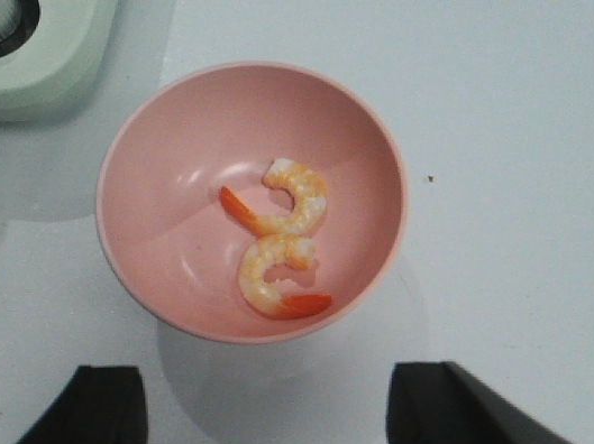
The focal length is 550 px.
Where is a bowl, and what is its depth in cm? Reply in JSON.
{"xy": [211, 131], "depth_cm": 28.1}
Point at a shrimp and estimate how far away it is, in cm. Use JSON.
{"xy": [276, 249], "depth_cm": 27.4}
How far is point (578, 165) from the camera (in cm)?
30.4
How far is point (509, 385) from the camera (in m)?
0.266
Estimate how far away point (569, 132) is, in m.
0.311
